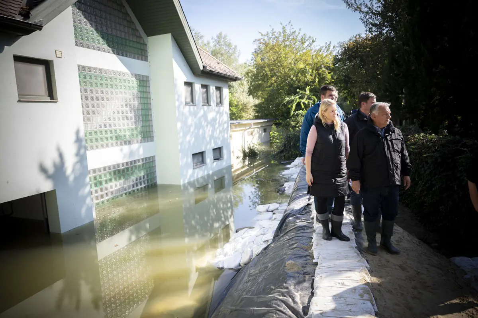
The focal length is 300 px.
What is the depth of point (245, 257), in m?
5.449
